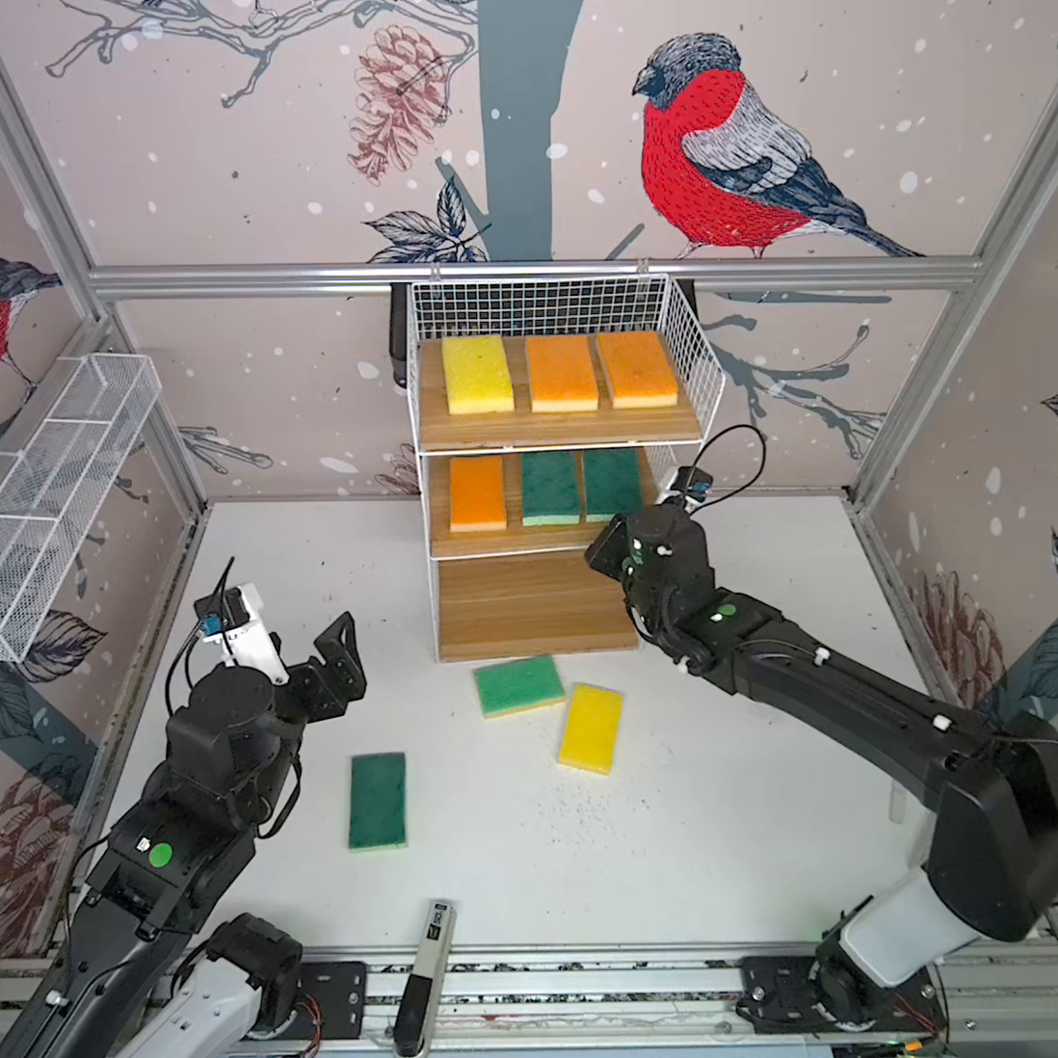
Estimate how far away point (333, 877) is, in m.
0.86
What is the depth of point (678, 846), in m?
0.86
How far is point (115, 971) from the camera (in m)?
0.44
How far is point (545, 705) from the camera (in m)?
0.97
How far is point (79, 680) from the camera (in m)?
0.95
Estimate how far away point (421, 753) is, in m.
0.93
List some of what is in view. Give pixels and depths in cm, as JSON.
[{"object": "dark green sponge", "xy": [377, 784], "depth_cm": 88.7}, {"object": "black white handheld scraper", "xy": [439, 919], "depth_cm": 76.7}]
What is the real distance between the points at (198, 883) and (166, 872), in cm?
2.2
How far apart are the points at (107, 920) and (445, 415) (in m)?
0.52
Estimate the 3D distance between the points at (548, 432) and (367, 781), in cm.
49.5
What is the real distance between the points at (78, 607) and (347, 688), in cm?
55.3
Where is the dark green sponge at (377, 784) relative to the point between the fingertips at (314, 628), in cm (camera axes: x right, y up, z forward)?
3.0, -21.7, 19.4
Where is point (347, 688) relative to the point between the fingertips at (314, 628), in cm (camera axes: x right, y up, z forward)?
4.7, -4.6, -6.8
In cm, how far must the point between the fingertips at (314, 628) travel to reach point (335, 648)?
9.7
